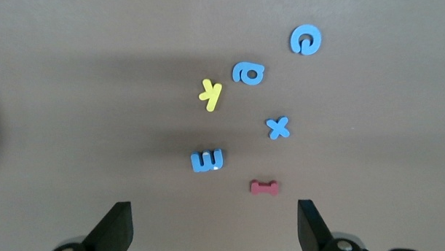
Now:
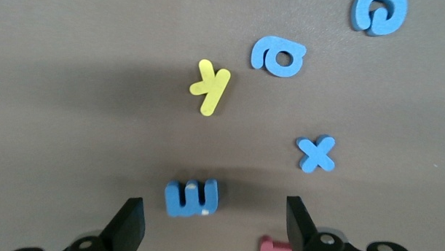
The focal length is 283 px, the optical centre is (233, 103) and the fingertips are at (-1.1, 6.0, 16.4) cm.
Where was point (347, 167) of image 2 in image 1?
[298, 134]
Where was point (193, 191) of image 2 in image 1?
[207, 156]
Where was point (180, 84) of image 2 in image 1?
[193, 93]
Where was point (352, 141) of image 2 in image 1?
[299, 118]
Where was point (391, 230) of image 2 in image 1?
[331, 170]
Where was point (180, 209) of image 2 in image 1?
[201, 167]
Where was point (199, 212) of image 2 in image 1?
[212, 168]
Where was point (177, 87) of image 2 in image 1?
[191, 96]
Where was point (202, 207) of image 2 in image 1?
[214, 165]
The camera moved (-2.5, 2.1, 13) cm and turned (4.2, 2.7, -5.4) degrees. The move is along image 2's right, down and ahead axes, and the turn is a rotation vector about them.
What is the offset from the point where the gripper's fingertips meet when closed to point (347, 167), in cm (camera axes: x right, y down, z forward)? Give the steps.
Same point in image 1: (298, 134)
Lens distortion: small
Without the rotation = (298, 134) rotated by (-4.2, -2.7, 5.4) degrees = (281, 160)
Shift in x = 281 - 347 = -66 px
Pixels from centre = 281 - 233 = 48 px
Depth = (focal length × move right - pixels from centre × move ahead) / shift = (283 × (-2.5) - 48 × 13) / (-66) = (-707.5 - 624) / (-66) = -1331.5 / (-66) = 20.2 cm
Right of the camera ≈ 8.3 cm
Down from the camera ≈ 4.6 cm
Offset = (right, down, depth) - fingertips = (8.3, 4.6, 20.2) - (-1.1, 6.0, 16.4) = (9.4, -1.4, 3.8) cm
Is that point where the fingertips would close? no
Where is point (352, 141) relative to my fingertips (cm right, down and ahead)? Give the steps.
Same point in image 1: (299, 118)
Lens distortion: small
Without the rotation = (299, 118) rotated by (-4.2, -2.7, 5.4) degrees = (283, 144)
Shift in x = 283 - 352 = -69 px
Pixels from centre = 283 - 233 = 50 px
Depth = (focal length × move right - pixels from centre × move ahead) / shift = (283 × (-2.5) - 50 × 13) / (-69) = (-707.5 - 650) / (-69) = -1357.5 / (-69) = 19.7 cm
Right of the camera = (x - centre x) × depth / focal length = (352 - 233) × 19.7 / 283 = 8.3 cm
Down from the camera = (y - centre y) × depth / focal length = (141 - 103) × 19.7 / 283 = 2.6 cm
Offset = (right, down, depth) - fingertips = (8.3, 2.6, 19.7) - (-1.1, 6.0, 16.4) = (9.4, -3.4, 3.3) cm
Is that point where the fingertips would close? no
